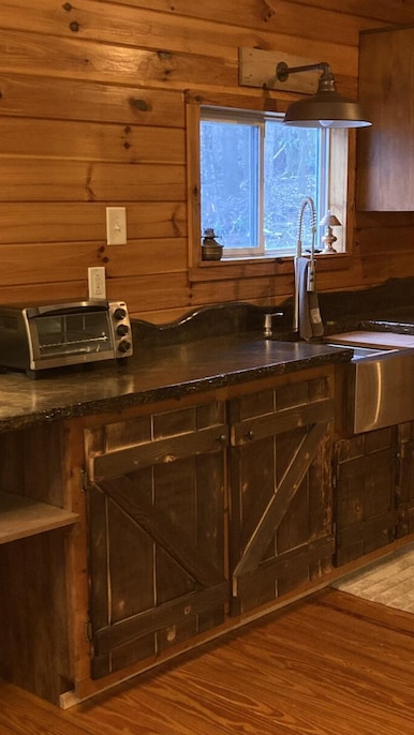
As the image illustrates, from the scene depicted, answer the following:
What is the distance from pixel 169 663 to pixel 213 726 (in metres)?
0.37

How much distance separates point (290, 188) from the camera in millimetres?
3977

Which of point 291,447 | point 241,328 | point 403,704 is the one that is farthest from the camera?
point 241,328

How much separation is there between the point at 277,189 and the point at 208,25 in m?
0.76

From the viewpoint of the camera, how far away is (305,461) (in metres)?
3.12

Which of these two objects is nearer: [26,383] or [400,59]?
[26,383]

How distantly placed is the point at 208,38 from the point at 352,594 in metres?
2.04

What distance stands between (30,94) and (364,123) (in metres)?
1.22

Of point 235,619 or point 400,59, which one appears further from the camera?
point 400,59

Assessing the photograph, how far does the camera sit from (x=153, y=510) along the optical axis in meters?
2.64

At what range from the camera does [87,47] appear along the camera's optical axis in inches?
119

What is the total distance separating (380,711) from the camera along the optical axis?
2564mm

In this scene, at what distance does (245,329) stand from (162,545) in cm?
121

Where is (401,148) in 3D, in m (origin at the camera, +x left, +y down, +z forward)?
(-0.81, -0.92, 3.98)

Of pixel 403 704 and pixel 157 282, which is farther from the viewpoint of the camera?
pixel 157 282

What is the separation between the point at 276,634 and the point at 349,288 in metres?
1.70

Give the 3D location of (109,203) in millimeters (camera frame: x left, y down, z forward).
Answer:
(318, -540, 3147)

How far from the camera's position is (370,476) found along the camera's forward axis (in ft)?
11.3

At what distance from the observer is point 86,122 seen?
304 centimetres

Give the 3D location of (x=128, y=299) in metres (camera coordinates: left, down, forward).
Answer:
(0.27, -0.23, 3.25)

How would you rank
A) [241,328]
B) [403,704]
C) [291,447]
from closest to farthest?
[403,704] < [291,447] < [241,328]

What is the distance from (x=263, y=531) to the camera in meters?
3.01

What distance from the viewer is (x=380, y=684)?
271 cm
